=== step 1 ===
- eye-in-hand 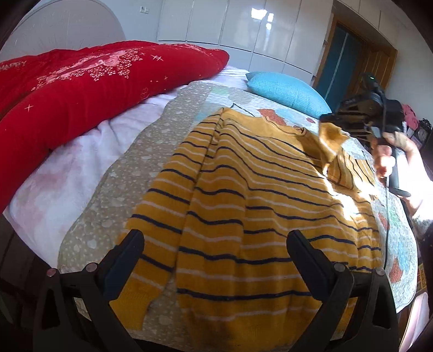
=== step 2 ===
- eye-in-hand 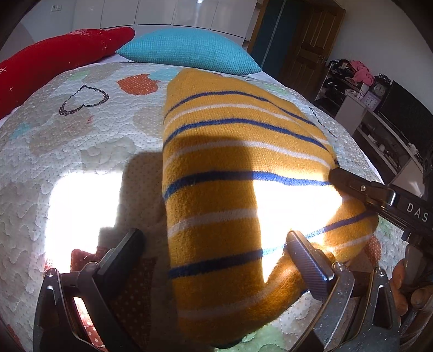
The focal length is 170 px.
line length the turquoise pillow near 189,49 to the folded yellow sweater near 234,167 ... 46 centimetres
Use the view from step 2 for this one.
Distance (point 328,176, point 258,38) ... 315 centimetres
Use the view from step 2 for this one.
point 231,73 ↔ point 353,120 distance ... 145 centimetres
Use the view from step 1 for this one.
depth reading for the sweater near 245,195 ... 22 centimetres
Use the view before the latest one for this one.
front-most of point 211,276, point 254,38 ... point 211,276
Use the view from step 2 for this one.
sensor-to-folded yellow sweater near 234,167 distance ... 9 centimetres
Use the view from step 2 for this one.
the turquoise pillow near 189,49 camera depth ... 38 centimetres
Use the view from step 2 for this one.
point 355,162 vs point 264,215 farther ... point 355,162
